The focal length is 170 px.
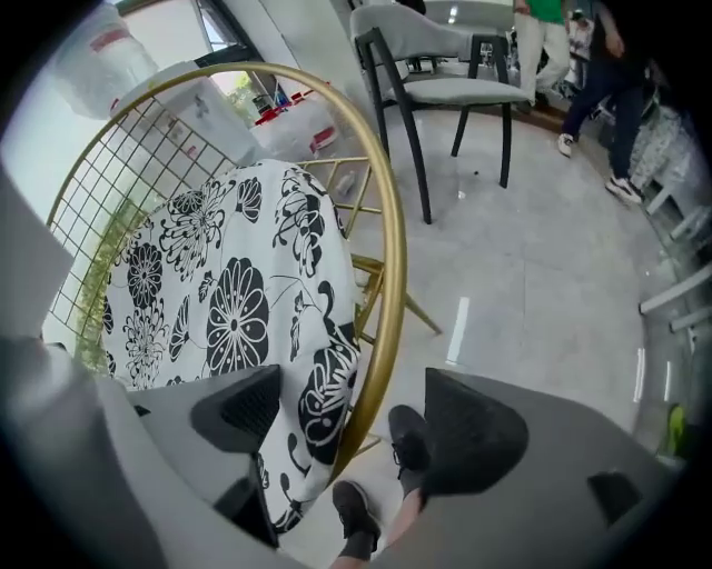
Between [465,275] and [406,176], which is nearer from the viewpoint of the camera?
[465,275]

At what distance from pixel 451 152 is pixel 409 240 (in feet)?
2.214

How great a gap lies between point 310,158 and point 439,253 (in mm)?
828

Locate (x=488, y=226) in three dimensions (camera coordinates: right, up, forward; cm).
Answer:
(49.4, 22.7, 50.3)

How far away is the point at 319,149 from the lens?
0.821 meters

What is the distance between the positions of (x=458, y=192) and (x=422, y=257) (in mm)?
372

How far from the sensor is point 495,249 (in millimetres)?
468

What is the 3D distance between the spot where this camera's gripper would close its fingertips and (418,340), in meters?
0.413

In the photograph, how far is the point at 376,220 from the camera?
673mm

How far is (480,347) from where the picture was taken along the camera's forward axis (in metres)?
0.392

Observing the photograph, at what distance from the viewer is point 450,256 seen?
513 millimetres

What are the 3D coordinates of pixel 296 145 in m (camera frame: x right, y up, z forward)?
(-0.293, 0.731, 0.687)

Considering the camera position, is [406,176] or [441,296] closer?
[441,296]

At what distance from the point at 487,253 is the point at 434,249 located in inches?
7.26

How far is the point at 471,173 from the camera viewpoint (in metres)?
0.614

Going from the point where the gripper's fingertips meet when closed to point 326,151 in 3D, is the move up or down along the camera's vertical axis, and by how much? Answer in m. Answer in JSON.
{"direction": "up", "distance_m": 0.887}

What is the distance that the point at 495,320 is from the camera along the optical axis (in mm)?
400

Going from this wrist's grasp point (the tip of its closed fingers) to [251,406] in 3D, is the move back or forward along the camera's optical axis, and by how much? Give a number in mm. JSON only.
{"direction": "back", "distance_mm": 51}

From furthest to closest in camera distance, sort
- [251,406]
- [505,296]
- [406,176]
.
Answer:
1. [406,176]
2. [505,296]
3. [251,406]

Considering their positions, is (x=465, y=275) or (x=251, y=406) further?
(x=465, y=275)

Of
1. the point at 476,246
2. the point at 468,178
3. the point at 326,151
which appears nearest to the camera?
the point at 476,246

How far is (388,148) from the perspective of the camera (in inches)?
22.23

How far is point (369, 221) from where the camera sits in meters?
0.684

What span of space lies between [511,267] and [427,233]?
1.013 feet

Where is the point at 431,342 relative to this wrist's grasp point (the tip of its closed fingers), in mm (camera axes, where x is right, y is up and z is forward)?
(226, -103, 337)

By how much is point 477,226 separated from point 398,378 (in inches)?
23.12

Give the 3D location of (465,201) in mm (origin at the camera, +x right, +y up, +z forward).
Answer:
(453, 350, 569)
